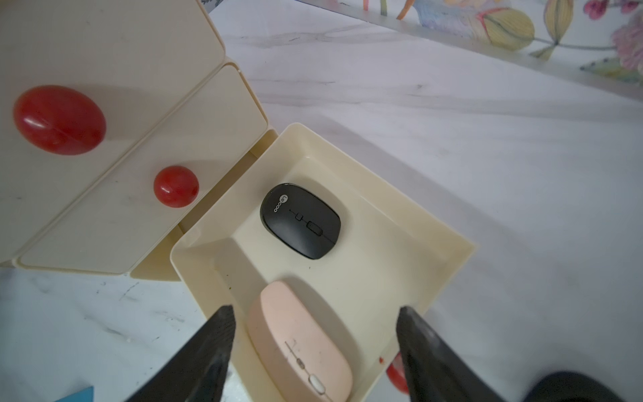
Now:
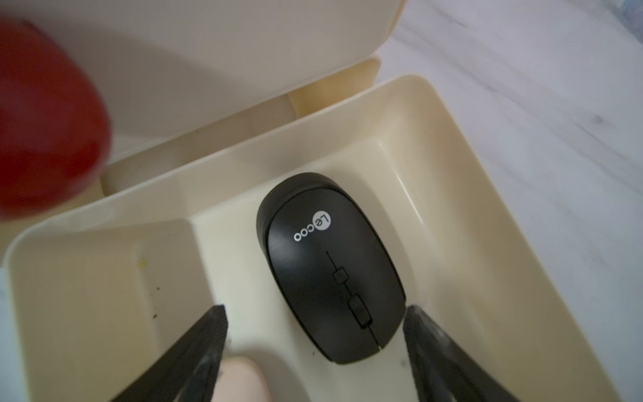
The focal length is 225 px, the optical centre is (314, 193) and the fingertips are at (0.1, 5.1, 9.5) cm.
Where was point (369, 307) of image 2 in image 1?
[319, 225]
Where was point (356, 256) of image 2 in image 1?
[305, 205]
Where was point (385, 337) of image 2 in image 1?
[334, 238]
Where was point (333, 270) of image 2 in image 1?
[295, 215]
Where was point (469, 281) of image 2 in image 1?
[372, 198]
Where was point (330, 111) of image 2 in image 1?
[267, 152]
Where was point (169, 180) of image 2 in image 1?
[216, 207]
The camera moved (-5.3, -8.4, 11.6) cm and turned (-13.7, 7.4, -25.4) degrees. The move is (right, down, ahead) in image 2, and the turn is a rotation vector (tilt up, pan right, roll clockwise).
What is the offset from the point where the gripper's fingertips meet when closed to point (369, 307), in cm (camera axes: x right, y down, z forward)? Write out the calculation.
Match in image 1: (319, 225)
Lens distortion: small
Corrected for the turn = (319, 225) rotated by (13.7, -7.4, 25.4) degrees = (288, 165)
Parallax in y = 165 − 307 = -142 px
Pixels from centre = 165 − 193 = -28 px
Depth = (focal length × move down − pixels from centre × move ahead) / parallax = (225 × (-8.4) − (-28) × 11.6) / (-142) = (-1890 − (-324.8)) / (-142) = -1565.2 / (-142) = 11.0 cm
Right of the camera ≈ 2.7 cm
Down from the camera ≈ 5.2 cm
From the fingertips = (right, down, depth) − fingertips = (2.7, 5.2, 11.0) − (0.1, 5.1, 9.5) = (2.6, 0.1, 1.5) cm
Between the fingers? maybe
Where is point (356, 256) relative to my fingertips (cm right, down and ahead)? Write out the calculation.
Match in image 1: (305, 205)
Lens distortion: small
Corrected for the turn = (305, 205) rotated by (13.7, -7.4, 25.4) degrees = (284, 140)
Parallax in y = 140 − 256 = -116 px
Pixels from centre = 140 − 193 = -53 px
Depth = (focal length × move down − pixels from centre × move ahead) / parallax = (225 × (-8.4) − (-53) × 11.6) / (-116) = (-1890 − (-614.8)) / (-116) = -1275.2 / (-116) = 11.0 cm
Right of the camera ≈ 2.1 cm
Down from the camera ≈ 2.9 cm
From the fingertips = (right, down, depth) − fingertips = (2.1, 2.9, 11.0) − (0.1, 5.1, 9.5) = (2.0, -2.2, 1.5) cm
Between the fingers? no
